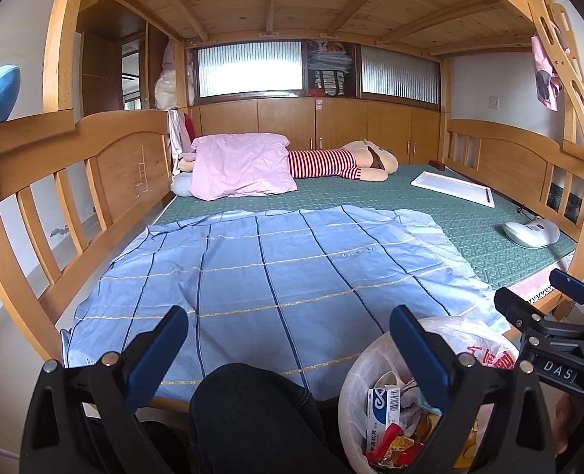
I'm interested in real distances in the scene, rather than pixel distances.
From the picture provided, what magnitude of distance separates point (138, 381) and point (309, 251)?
0.612 metres

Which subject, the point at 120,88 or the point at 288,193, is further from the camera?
the point at 120,88

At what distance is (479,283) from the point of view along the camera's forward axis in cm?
47.9

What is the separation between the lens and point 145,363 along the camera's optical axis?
0.066 meters

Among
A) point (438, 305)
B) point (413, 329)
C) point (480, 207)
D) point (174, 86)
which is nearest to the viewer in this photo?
point (413, 329)

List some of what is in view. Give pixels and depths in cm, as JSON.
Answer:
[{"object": "dark-trousered knee", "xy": [250, 414], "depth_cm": 19.6}, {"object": "bin", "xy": [362, 366], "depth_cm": 29.2}]

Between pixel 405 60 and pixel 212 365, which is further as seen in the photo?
pixel 405 60

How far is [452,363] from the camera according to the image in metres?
0.062

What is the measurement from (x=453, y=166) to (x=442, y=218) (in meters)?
1.115

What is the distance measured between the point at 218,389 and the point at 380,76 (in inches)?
77.40

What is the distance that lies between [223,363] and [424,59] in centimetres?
224.6

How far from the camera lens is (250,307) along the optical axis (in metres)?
0.483

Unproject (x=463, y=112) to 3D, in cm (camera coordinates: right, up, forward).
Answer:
(129.5, 93.9, 134.4)

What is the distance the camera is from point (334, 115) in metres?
1.532

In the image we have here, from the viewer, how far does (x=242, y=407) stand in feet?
0.666

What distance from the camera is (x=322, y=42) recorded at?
1.446m

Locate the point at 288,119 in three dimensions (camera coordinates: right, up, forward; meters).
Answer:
(-0.018, 0.785, 1.518)

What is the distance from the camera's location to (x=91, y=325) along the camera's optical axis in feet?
1.269
